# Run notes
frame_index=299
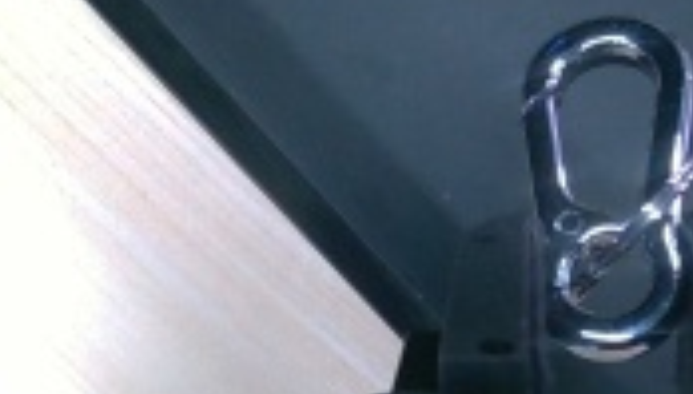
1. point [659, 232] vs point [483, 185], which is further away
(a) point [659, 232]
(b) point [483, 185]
(b)
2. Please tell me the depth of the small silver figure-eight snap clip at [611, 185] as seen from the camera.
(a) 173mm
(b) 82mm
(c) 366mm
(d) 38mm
(a)
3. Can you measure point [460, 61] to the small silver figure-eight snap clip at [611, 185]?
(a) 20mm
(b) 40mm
(b)
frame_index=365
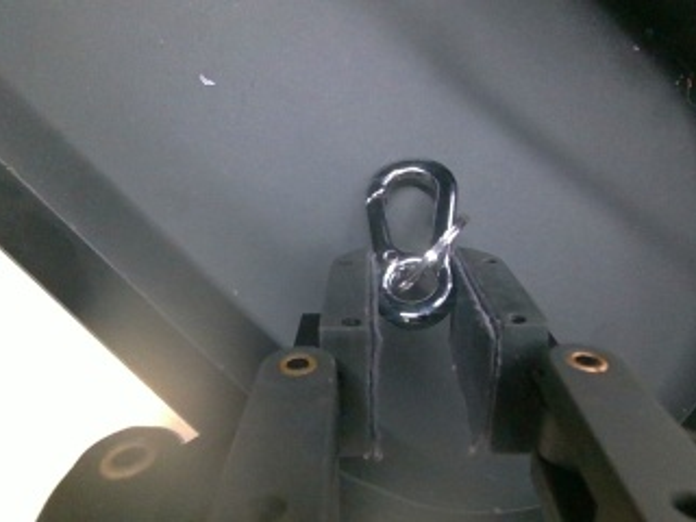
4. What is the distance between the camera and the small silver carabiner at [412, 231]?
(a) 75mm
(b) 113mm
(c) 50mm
(b)
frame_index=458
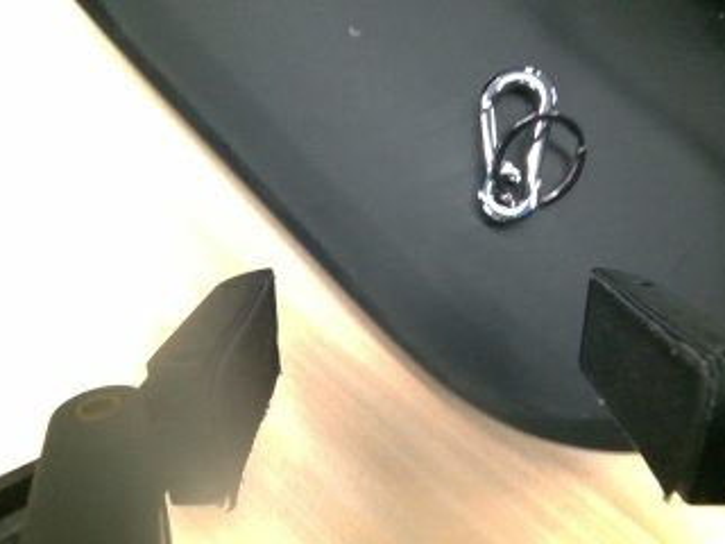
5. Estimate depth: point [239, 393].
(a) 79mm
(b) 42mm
(a)
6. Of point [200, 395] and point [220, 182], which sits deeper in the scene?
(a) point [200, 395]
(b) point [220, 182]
(b)
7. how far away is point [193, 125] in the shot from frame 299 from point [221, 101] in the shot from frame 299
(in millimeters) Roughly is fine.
8mm.
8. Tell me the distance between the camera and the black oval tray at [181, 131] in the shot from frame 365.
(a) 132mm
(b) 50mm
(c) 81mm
(a)
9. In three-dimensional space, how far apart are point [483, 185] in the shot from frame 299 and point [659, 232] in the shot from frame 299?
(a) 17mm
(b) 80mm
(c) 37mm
(b)
